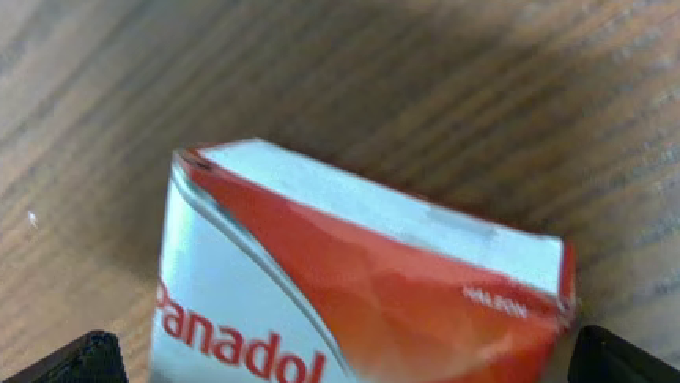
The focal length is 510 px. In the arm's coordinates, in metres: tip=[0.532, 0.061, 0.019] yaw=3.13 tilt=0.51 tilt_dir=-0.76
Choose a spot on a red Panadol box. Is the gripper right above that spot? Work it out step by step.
Red Panadol box: pixel (364, 312)
Where the gripper would land: (329, 355)
Gap right in the image ≈ 0.010 m
Gap up in the image ≈ 0.014 m
Image right, in the arm's axes = (cos(yaw), sin(yaw)) = (cos(3.13), sin(3.13)) = (-1.000, 0.012)
Image up, in the arm's axes = (-sin(yaw), cos(yaw)) = (-0.012, -1.000)
Move = gap right · image right + gap up · image up = 0.010 · (-1.000, 0.012) + 0.014 · (-0.012, -1.000) = (-0.010, -0.014) m
Goal = tip + move = (0.532, 0.061) + (-0.010, -0.014) = (0.522, 0.047) m
Length of the move = √((-0.010)² + (-0.014)²) = 0.017 m
Lined up (within 0.02 m)? 0.017 < 0.02, so yes
